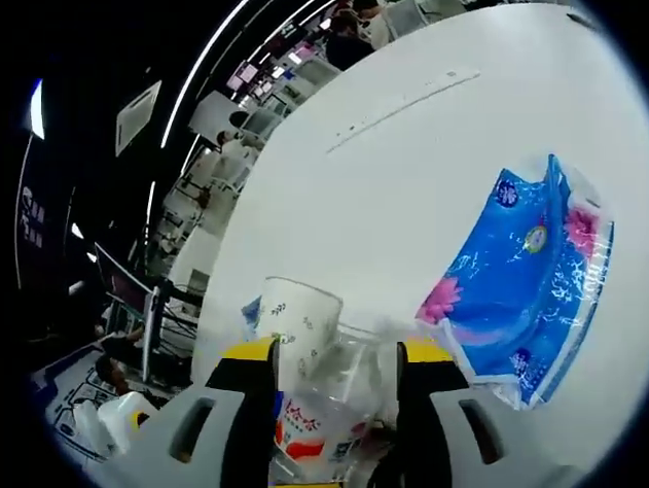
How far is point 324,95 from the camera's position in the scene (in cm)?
62.3

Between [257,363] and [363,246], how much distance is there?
0.488 ft

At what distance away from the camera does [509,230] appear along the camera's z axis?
0.100 metres

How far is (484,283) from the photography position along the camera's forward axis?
99 mm

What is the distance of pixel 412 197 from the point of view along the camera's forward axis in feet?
0.605

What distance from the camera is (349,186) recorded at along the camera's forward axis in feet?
0.862

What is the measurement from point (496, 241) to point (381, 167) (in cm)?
16.2

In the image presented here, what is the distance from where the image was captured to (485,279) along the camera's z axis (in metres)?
0.100

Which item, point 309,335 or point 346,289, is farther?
point 346,289

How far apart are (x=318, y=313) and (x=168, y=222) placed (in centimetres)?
557.7

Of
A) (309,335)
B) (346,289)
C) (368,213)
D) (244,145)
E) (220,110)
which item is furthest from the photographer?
(220,110)

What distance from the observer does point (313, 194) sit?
32.2 cm

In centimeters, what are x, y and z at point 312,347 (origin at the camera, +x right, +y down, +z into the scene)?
(-0.9, 6.9, 13.3)

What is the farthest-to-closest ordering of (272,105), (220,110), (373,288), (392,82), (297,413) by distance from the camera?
(220,110) → (272,105) → (392,82) → (373,288) → (297,413)

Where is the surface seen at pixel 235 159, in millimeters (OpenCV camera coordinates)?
(-1145, -1077, 2442)

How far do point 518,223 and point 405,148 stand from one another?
0.525ft

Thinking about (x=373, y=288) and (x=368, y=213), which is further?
(x=368, y=213)

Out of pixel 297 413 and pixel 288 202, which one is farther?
pixel 288 202

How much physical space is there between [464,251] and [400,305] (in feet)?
0.200

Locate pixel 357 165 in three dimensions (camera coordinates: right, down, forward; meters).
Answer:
(0.043, -0.105, 0.272)

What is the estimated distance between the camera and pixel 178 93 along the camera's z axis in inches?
113.76

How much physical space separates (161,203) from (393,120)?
5.603 metres

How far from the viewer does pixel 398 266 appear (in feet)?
0.545
